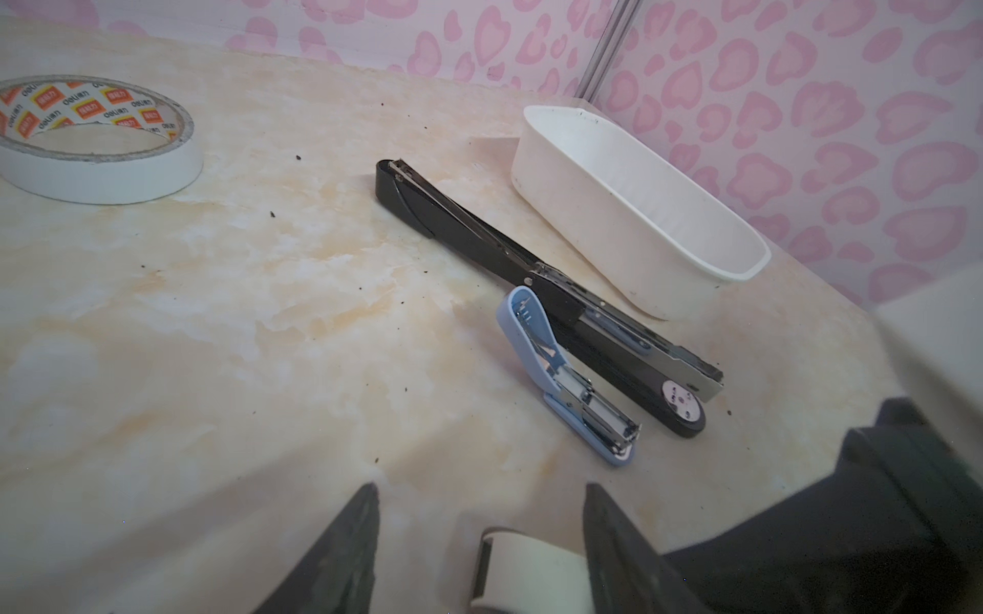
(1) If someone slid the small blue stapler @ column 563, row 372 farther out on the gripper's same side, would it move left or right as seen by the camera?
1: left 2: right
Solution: 2
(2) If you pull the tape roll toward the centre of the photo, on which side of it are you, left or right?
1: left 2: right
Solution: 2
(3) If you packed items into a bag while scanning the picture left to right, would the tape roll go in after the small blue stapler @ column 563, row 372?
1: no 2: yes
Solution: 1
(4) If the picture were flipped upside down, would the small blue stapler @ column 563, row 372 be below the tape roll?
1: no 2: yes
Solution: 1
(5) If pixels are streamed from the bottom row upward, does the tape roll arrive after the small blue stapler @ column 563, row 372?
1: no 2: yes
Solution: 2
